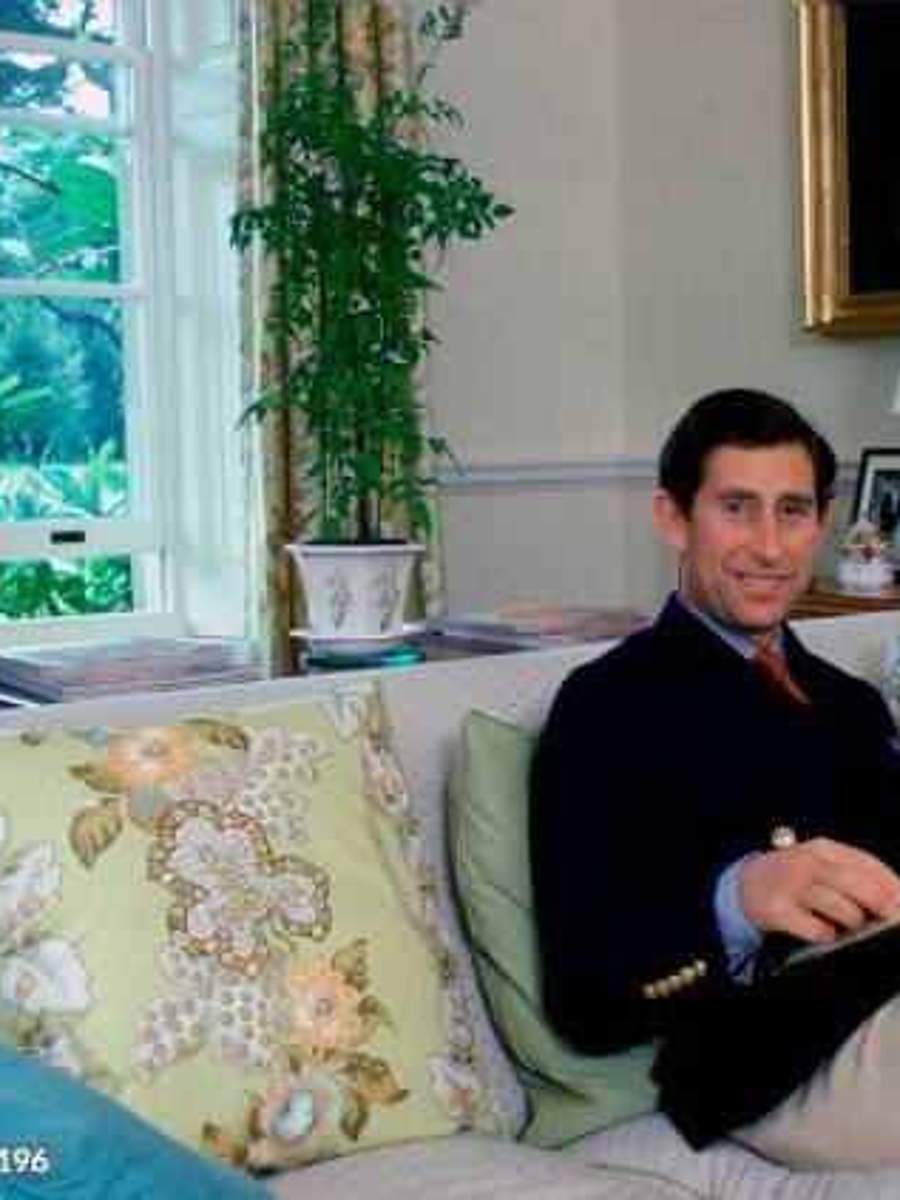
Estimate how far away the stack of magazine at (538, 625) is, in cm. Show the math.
Edge pixels: (429, 625), (644, 625)
Actual size: about 32.3 cm
Apparent size = 644 - 429 = 215 px
Focal length: about 2030 px
Depth = focal length * actual size / apparent size = 2030 * 32.3 / 215 = 305.0 cm
